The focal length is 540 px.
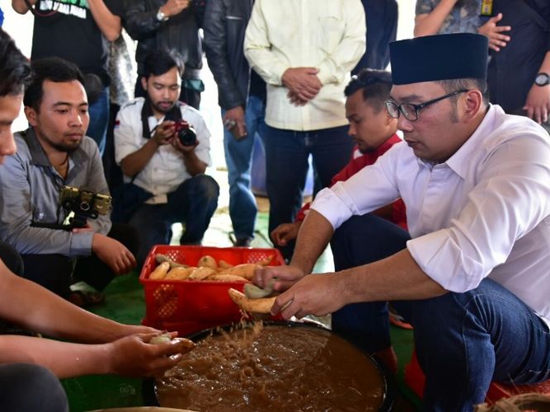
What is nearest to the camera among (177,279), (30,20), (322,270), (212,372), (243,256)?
(212,372)

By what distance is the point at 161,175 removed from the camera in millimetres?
3095

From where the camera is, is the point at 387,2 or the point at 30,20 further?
the point at 30,20

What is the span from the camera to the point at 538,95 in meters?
2.60

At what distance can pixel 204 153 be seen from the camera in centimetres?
317

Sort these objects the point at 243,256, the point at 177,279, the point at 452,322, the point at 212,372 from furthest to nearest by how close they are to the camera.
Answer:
the point at 243,256 > the point at 177,279 > the point at 212,372 > the point at 452,322

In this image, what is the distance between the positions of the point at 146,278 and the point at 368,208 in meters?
0.92

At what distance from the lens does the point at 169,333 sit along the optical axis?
1.51 m

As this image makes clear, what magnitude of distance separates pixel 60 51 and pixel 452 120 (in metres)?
2.29

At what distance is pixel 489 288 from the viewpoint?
4.63 ft

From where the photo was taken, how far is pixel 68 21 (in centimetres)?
299

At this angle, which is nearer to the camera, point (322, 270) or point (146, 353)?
point (146, 353)

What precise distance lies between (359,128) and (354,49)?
2.12 ft

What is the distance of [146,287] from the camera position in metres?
2.01

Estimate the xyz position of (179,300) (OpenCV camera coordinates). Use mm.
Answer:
(-367, 363, 2067)

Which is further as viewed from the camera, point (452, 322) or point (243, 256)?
point (243, 256)

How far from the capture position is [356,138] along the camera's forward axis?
250cm

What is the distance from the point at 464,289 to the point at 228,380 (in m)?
0.72

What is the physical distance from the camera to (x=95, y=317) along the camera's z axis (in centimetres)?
156

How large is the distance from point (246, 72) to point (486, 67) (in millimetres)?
1807

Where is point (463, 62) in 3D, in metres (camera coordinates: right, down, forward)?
(0.56, -0.43, 1.60)

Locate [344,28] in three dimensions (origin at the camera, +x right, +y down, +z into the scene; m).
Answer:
(0.38, -0.96, 2.90)

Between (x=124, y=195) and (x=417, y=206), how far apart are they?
1813mm
